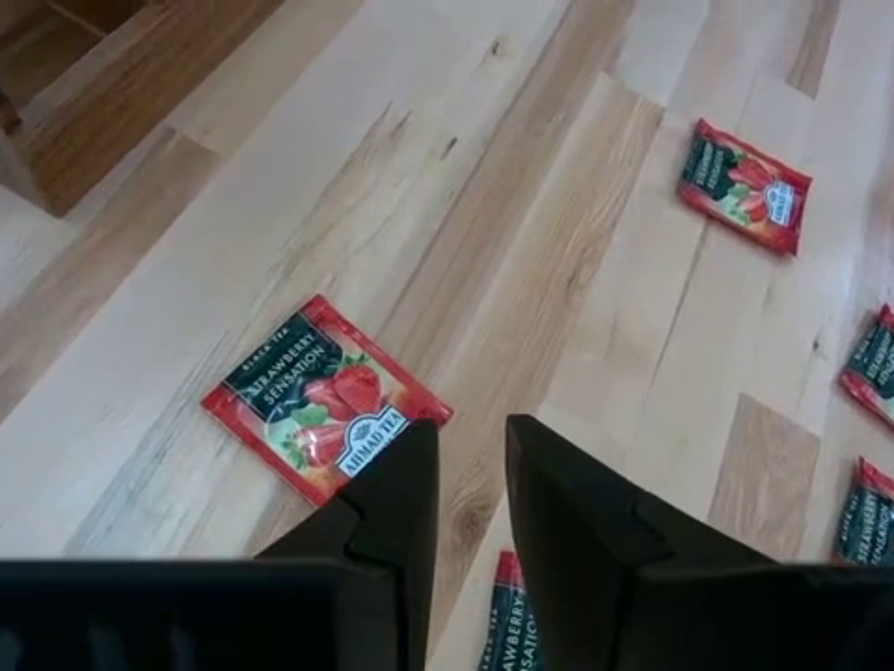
Compute the up-down displacement of the box at pixel <54, 120> from the gripper's pointing axis in the gripper frame. No need to be exact. Tell me briefly.
A correction of 6 cm up.

What's the along-axis gap between the gripper tips and the box at pixel <54, 120>? No need to be exact. Answer in a sentence.
It's 13 cm.

How should I move, left or right, to get my gripper in line with the box at pixel <54, 120>? Tell me briefly.
Confirmed: left.

sideways move needed to align with the red sachet at pixel <326, 396>? No need to be exact. Tell me briefly.
Something like 5 cm left.

What distance along the pointing axis separates the jaws from the red sachet at pixel <326, 396>? No need to be exact. Tell me briefly.
12 cm more.

